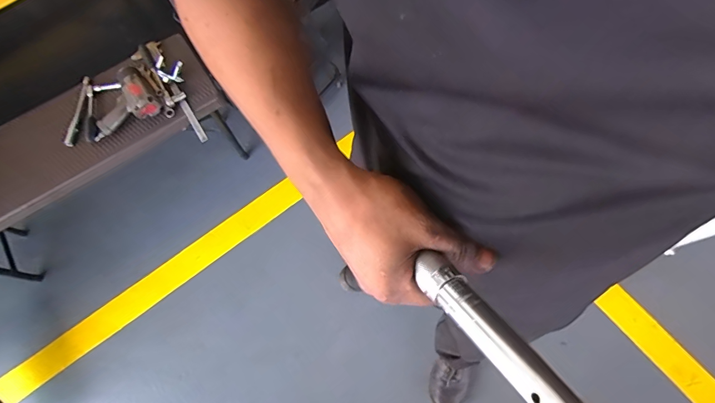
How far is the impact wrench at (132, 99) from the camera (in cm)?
112.3
